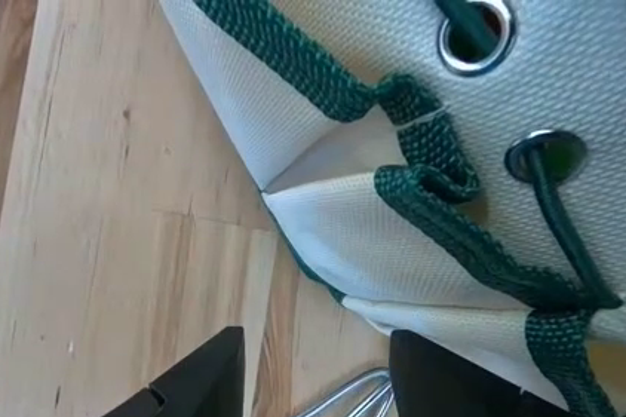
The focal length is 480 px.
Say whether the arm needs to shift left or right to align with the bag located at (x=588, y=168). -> Right, I think.
